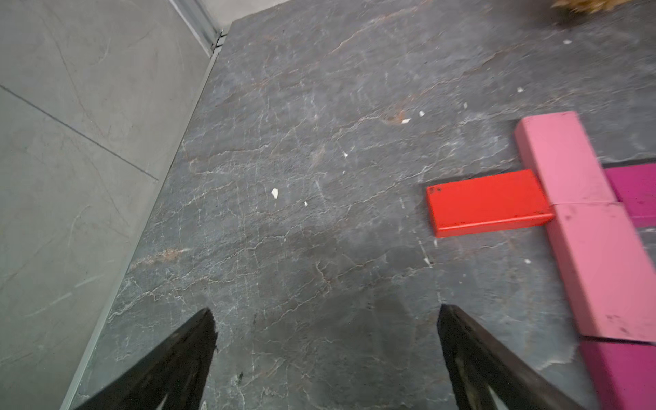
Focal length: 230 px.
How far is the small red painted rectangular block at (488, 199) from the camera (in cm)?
13.6
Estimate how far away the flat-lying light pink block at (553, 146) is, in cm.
13.9
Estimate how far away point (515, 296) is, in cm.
12.6
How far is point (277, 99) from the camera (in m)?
0.263
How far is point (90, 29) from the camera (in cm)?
27.2
